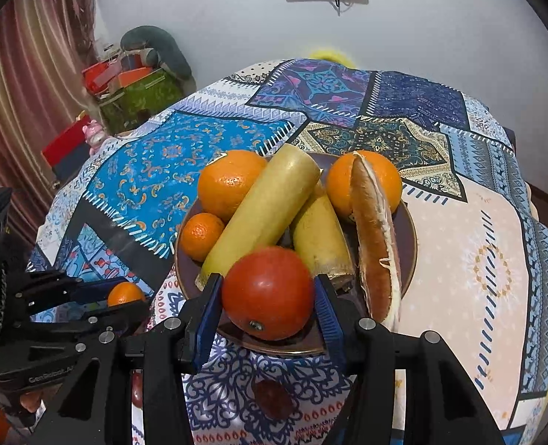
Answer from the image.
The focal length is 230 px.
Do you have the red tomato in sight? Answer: Yes
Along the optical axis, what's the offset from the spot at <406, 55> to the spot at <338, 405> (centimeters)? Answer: -67.2
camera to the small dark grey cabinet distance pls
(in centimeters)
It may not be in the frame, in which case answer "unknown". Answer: unknown
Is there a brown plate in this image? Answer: Yes
